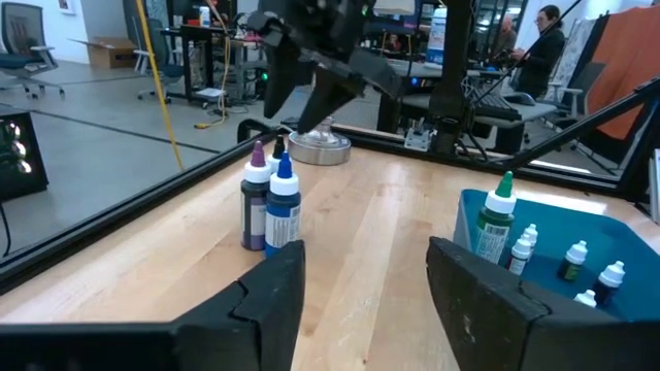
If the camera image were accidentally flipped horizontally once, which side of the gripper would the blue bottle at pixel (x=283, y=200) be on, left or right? Right.
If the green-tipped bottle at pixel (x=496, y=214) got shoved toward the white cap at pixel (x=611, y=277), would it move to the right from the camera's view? Yes.
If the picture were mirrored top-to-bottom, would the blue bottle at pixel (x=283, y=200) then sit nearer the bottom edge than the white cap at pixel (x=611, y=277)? Yes.
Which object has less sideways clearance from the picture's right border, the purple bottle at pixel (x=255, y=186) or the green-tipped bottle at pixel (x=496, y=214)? The green-tipped bottle.
